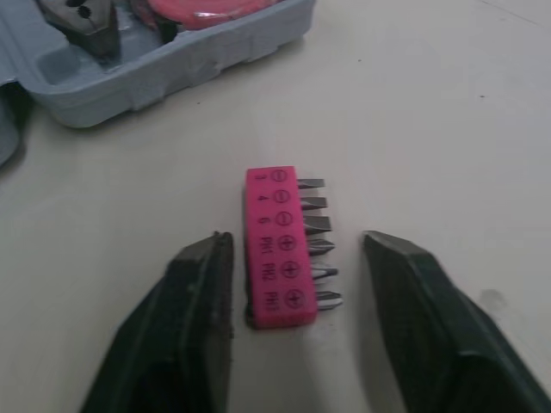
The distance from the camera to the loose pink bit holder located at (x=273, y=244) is 90 millimeters.
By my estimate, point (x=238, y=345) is 88 millimeters from the camera.
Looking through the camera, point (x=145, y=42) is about 144 millimeters away.
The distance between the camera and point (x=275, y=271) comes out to 86 millimeters.
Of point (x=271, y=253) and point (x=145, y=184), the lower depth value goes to point (x=271, y=253).
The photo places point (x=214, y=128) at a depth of 127 millimeters.
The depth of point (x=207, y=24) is 126 millimeters.
